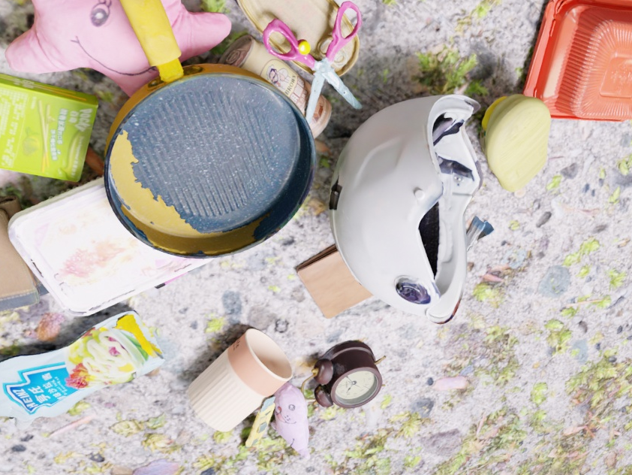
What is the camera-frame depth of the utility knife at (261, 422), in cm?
92.0
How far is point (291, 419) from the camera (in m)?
0.922
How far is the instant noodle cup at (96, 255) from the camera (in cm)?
71.5
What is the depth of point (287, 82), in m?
0.680
